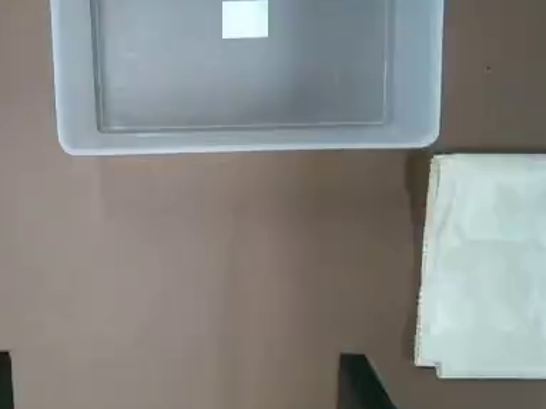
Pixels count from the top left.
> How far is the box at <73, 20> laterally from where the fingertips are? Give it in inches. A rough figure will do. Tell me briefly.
The lateral offset of the box at <73, 20> from the gripper fingertips is 5 in left.
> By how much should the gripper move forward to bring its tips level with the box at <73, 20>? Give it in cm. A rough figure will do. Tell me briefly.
Looking down the gripper's axis, the fingertips are behind the box at <73, 20> by 36 cm.
